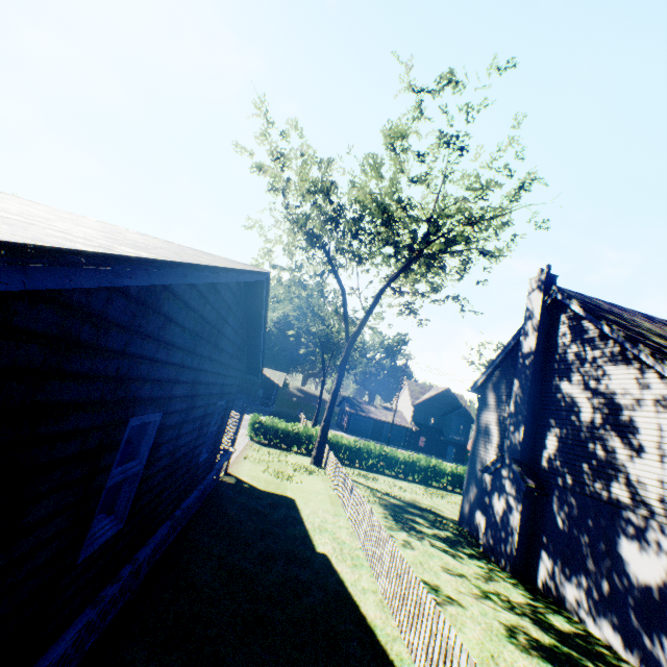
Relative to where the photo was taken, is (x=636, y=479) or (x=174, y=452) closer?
(x=174, y=452)

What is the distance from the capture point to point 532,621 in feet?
30.0

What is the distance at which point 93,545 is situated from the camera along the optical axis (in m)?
3.94

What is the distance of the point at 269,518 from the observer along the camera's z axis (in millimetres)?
11398

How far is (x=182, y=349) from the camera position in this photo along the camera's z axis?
505 centimetres

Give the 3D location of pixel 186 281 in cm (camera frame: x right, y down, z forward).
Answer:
(-136, -48, 308)

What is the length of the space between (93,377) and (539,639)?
38.1 feet

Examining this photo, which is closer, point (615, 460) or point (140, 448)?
point (140, 448)

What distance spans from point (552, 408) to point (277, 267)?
19.4 meters

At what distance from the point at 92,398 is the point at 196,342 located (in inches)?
102

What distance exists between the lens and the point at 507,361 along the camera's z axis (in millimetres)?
16719

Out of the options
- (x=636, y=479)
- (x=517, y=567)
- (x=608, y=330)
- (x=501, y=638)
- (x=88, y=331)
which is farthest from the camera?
(x=517, y=567)

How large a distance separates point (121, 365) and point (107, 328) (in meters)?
0.57

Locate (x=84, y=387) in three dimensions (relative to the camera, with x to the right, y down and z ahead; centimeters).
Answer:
(-216, 47, 289)

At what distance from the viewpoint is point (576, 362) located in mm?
12547

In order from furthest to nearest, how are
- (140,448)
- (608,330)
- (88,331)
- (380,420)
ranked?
(380,420), (608,330), (140,448), (88,331)

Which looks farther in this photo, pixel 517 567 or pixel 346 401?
pixel 346 401

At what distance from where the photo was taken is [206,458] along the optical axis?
948 centimetres

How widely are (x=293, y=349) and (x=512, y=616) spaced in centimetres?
6464

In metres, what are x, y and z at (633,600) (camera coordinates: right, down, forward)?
(7.82, 6.98, 8.70)

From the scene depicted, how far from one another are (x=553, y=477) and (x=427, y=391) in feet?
156

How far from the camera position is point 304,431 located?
25500 mm

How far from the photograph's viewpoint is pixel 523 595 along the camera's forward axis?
1064cm
